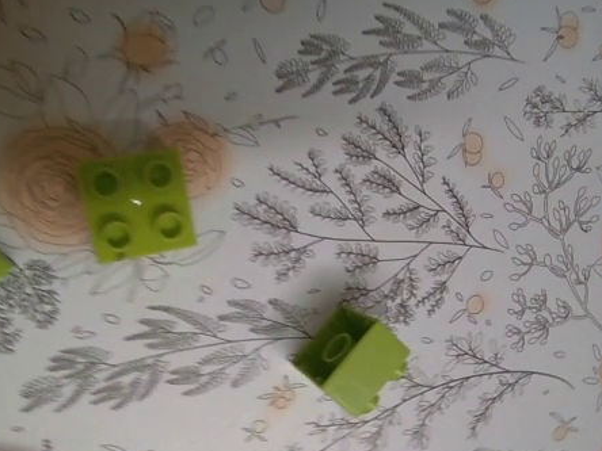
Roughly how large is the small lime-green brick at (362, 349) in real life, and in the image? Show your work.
Real span ≈ 3.1 cm
Opposite edges: (326, 392), (384, 325)
Apparent span = √((384 − 326)² + (392 − 325)²) = 89 px
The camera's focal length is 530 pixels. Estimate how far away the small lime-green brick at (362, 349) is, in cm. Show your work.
Depth = focal length × real span / apparent span = 530 × 3.1 / 89 = 18.5 cm
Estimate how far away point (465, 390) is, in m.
0.240
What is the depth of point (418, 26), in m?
0.204
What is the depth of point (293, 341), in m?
0.208
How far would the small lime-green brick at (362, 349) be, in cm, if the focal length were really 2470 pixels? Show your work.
Depth = focal length × real span / apparent span = 2470 × 3.1 / 89 = 86.0 cm
